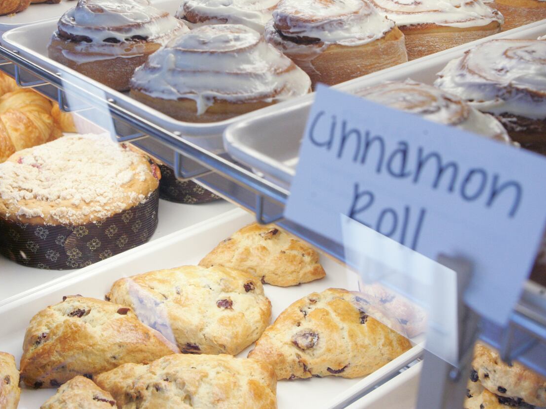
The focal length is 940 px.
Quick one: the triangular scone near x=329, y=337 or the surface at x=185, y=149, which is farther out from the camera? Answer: The triangular scone near x=329, y=337
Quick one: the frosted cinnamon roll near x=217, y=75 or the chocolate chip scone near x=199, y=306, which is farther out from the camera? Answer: The chocolate chip scone
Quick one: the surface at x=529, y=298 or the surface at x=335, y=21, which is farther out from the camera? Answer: The surface at x=335, y=21
